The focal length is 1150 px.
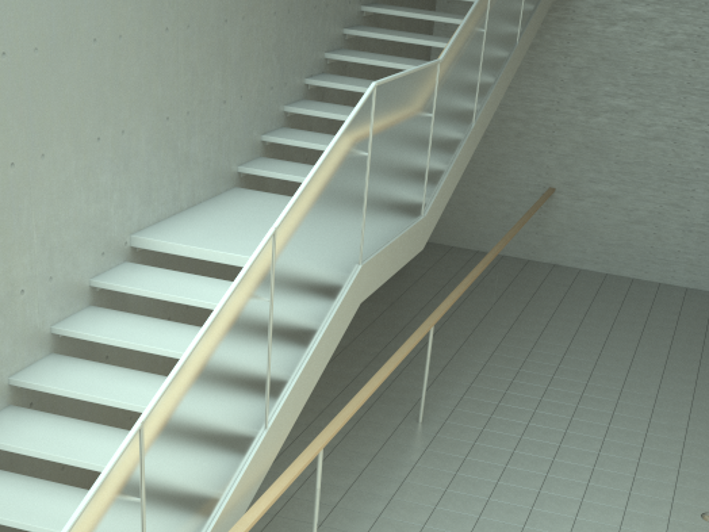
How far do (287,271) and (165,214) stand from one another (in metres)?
2.41

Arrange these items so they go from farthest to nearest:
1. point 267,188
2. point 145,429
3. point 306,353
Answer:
point 267,188 > point 306,353 > point 145,429

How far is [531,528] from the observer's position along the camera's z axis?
792 cm

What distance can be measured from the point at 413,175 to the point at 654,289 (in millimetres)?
6619

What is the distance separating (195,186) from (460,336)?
3886 mm

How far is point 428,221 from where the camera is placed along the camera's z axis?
9.14m

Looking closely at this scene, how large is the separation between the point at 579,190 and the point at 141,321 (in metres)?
8.44

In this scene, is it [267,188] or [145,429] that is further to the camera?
[267,188]

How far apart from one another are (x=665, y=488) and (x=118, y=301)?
4.25 meters

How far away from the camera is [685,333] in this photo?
12.7 m

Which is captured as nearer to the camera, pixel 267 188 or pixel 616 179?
pixel 267 188

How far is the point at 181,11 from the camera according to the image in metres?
8.43

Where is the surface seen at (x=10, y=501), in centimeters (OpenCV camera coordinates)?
(-178, 115, 592)

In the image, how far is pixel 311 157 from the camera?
37.2ft

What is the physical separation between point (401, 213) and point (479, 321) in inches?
167

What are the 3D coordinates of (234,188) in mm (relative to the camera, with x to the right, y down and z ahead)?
(-914, -540, 9582)

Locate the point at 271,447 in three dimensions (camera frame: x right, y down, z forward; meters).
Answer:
(-0.46, 0.94, 6.36)

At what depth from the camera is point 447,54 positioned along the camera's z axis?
8.94 m

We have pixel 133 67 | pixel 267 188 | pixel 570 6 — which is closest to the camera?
pixel 133 67

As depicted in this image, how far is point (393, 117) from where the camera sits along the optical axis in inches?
308

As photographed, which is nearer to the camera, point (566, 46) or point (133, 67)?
point (133, 67)

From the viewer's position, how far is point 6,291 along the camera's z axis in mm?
6636

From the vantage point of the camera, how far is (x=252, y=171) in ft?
31.5
